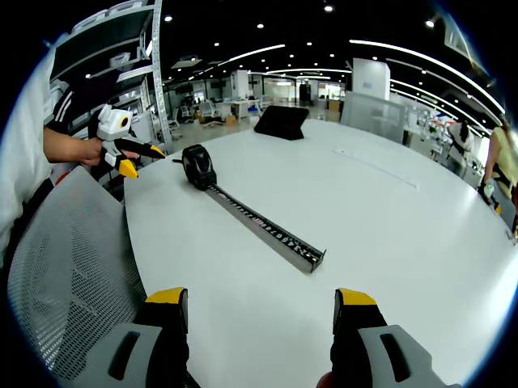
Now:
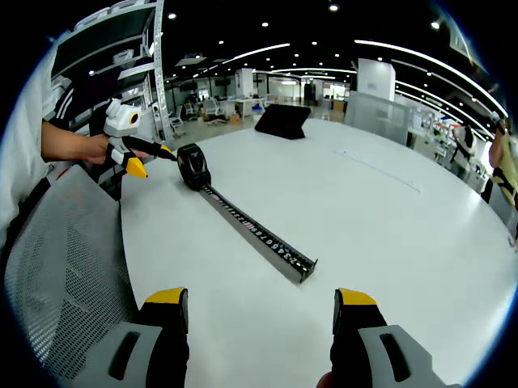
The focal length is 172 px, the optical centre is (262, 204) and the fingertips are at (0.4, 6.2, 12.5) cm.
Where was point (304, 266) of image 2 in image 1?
[313, 256]
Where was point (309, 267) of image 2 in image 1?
[319, 258]
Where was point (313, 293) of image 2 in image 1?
[316, 290]
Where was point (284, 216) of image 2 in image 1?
[290, 212]
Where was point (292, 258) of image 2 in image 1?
[302, 250]
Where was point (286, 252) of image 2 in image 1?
[296, 245]
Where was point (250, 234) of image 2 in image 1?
[260, 229]
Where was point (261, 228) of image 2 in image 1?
[270, 223]
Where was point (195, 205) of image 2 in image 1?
[202, 204]
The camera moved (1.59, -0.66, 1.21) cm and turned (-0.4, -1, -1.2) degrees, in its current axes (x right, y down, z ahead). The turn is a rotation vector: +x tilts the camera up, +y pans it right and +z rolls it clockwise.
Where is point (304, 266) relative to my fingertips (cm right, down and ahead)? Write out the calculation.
In image 1: (313, 256)
Lens distortion: too large to triangulate
Estimated depth ≈ 17.2 cm
Right of the camera ≈ 4.5 cm
Down from the camera ≈ 6.6 cm
From the fingertips = (right, down, depth) - fingertips = (4.5, 6.6, 17.2) - (0.4, 6.2, 12.5) = (4.1, 0.4, 4.7) cm
Between the fingers? no
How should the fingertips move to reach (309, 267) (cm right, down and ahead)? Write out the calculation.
In image 1: (319, 258)
Lens distortion: too large to triangulate
Estimated depth ≈ 16.8 cm
Right of the camera ≈ 5.0 cm
Down from the camera ≈ 6.7 cm
From the fingertips = (right, down, depth) - fingertips = (5.0, 6.7, 16.8) - (0.4, 6.2, 12.5) = (4.6, 0.5, 4.3) cm
Between the fingers? no
